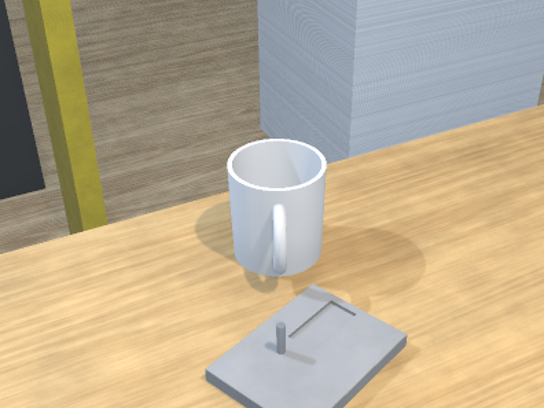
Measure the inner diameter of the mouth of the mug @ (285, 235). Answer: 7.0 cm
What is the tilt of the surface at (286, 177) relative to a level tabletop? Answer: 89°
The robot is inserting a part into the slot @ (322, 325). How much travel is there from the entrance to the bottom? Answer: 0.3 cm
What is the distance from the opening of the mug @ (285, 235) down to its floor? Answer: 8.1 cm
